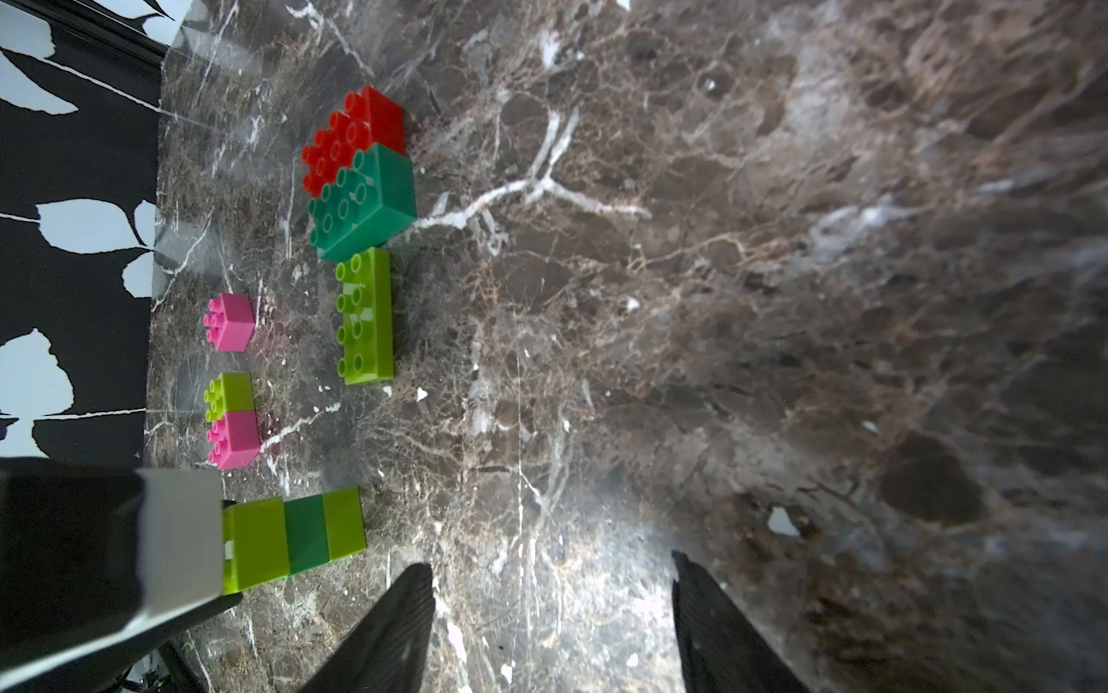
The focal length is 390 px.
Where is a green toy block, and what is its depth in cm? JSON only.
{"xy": [363, 210], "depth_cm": 18.9}
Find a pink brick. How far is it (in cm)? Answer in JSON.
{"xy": [228, 321], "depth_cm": 30.3}
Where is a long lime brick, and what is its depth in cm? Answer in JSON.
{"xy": [340, 501], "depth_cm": 20.3}
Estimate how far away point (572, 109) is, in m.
0.141
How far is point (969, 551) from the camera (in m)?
0.079
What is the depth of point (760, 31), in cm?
10.6
